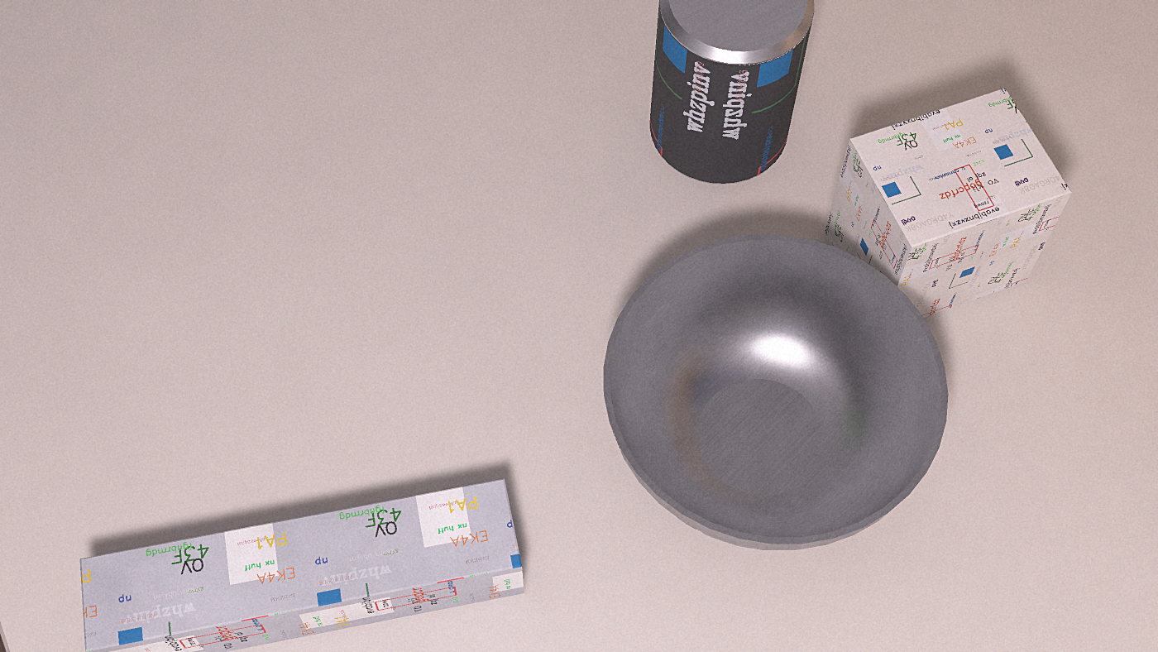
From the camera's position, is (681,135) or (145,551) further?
(681,135)

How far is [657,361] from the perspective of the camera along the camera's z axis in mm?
751

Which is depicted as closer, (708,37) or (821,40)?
(708,37)

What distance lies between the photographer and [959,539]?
73.3 cm

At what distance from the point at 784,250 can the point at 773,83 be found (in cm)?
8.1

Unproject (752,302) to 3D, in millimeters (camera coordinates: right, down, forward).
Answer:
(84, -11, 762)

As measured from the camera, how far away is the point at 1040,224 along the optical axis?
743 millimetres

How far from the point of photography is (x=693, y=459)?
2.447ft

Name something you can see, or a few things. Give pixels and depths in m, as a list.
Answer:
- box [304, 574]: 0.684 m

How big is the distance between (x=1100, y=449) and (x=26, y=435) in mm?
518

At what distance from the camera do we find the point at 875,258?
0.757 metres

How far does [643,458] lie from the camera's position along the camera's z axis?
2.362 ft

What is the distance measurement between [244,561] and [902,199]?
1.111 feet

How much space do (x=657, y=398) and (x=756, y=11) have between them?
0.189 metres

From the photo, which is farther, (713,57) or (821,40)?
(821,40)

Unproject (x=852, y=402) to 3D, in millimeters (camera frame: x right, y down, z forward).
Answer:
(132, 37, 754)

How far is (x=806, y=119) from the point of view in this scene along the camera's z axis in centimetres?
84.6

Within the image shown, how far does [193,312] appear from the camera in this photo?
2.584ft
